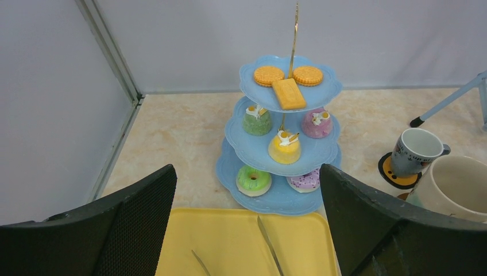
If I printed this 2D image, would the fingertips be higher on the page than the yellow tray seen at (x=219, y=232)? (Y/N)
Y

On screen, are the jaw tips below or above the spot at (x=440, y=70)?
below

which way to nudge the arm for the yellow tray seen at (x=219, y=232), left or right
left

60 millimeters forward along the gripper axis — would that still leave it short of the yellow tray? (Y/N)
Y

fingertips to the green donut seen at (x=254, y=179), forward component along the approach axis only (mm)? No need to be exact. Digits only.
165

